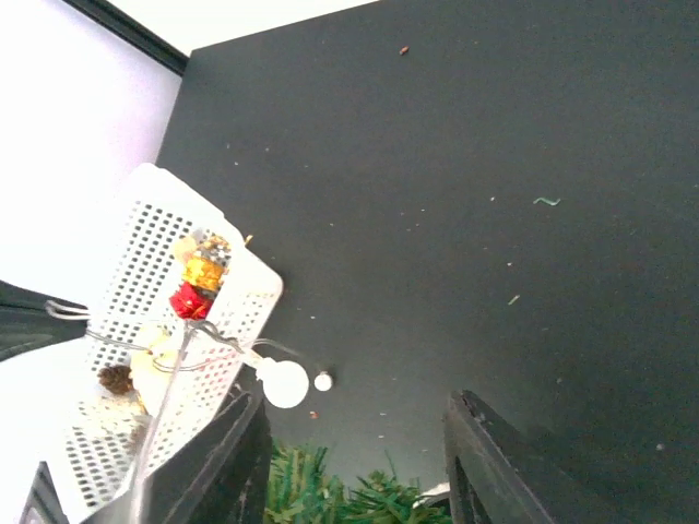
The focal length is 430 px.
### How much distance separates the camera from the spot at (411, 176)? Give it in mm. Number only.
415

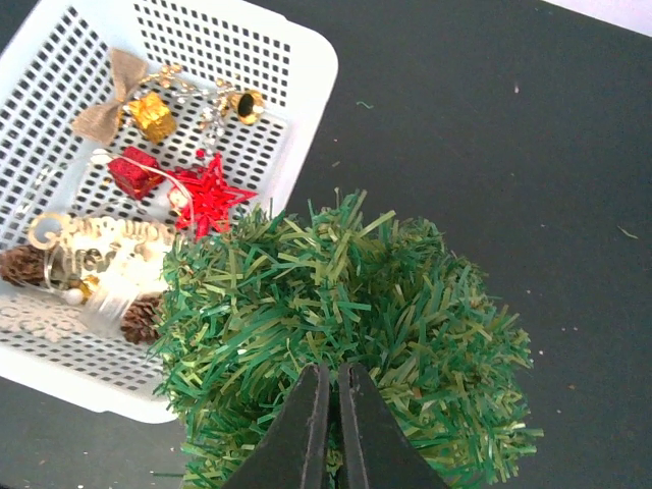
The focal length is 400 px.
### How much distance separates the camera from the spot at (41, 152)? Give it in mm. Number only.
376

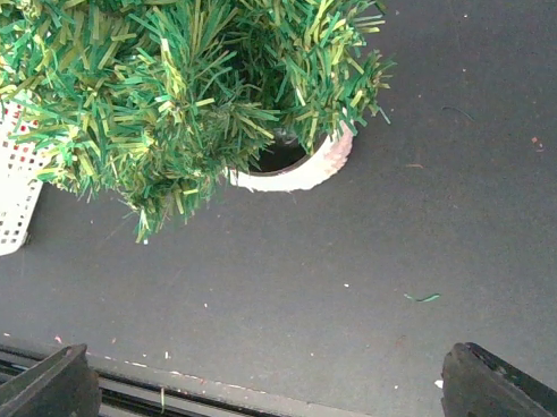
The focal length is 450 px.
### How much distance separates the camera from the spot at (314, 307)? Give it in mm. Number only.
356

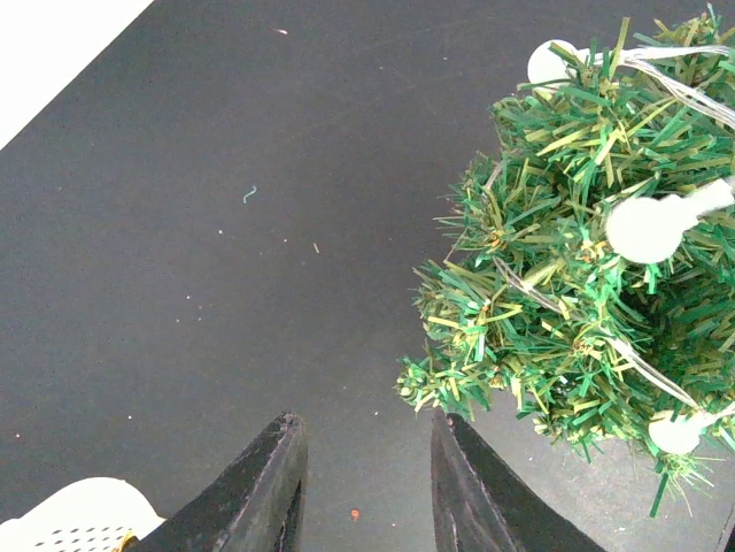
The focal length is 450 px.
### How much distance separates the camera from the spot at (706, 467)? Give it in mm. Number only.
349

